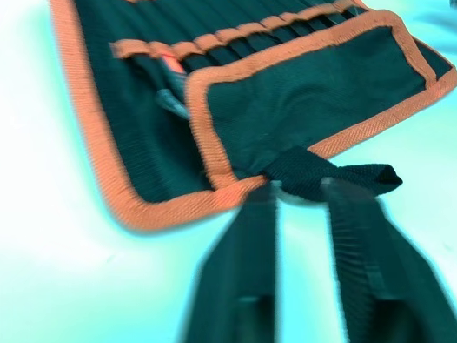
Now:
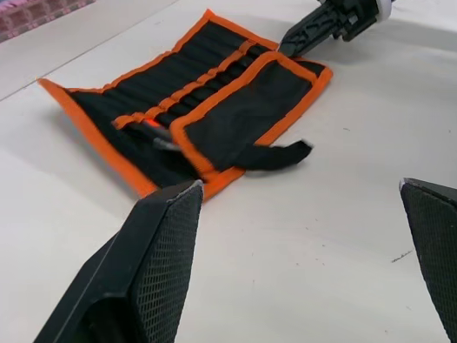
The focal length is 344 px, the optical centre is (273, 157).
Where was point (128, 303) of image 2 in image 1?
on the gripper
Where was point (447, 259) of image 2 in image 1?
on the gripper
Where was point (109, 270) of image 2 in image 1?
on the gripper
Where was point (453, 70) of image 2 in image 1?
out of view
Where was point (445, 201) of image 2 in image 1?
on the gripper
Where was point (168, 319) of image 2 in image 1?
on the gripper
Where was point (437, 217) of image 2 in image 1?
on the gripper
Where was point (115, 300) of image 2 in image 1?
on the gripper
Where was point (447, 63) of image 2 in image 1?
out of view
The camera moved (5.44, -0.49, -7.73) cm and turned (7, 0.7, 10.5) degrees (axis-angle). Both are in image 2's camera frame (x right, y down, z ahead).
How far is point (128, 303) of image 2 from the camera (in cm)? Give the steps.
Match in image 1: it moves with the camera, so can't triangulate
Depth: about 5.7 cm
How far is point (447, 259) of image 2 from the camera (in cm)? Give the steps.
Match in image 1: it moves with the camera, so can't triangulate
Depth: about 7.7 cm
